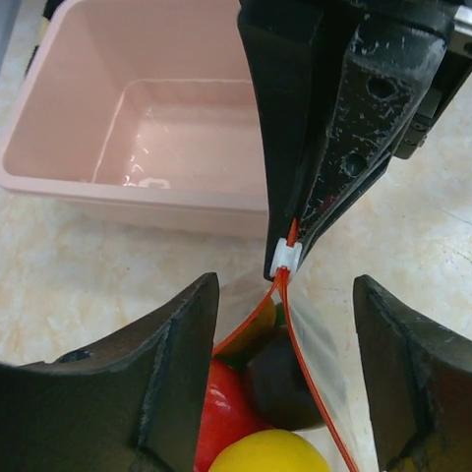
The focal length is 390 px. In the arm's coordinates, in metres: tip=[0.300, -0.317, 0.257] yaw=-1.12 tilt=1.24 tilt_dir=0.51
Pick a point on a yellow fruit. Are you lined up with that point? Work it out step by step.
Yellow fruit: pixel (271, 449)
Spot straight below the gripper: (287, 286)
Gap right in the picture ≈ -0.025 m
Gap up in the picture ≈ -0.068 m
Picture right, in the arm's axes = (cos(yaw), sin(yaw)) = (cos(-1.12), sin(-1.12)) = (0.436, -0.900)
Picture up, in the arm's axes = (-sin(yaw), cos(yaw)) = (0.900, 0.436)
Move = gap right × picture right + gap up × picture up = -0.025 × (0.436, -0.900) + (-0.068) × (0.900, 0.436) = (-0.072, -0.007) m
New position = tip + move = (0.300, -0.317) + (-0.072, -0.007) = (0.228, -0.324) m
Length of the move = √((-0.072)² + (-0.007)²) = 0.072 m
Lined up (within 0.02 m)? 0.072 ≥ 0.02, so no
